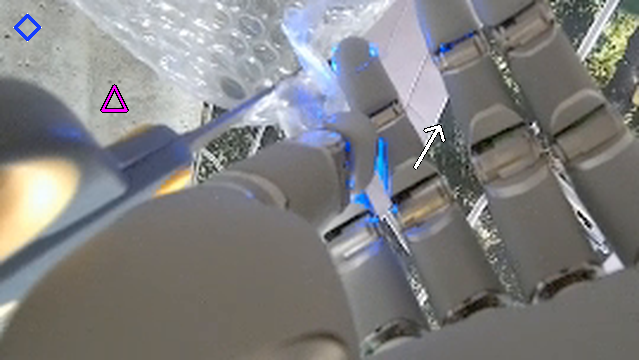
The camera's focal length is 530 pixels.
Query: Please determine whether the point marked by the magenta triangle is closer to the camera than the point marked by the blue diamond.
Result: no
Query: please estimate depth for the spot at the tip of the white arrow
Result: approx. 666 millimeters
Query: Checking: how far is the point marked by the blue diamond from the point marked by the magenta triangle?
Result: approx. 179 millimeters
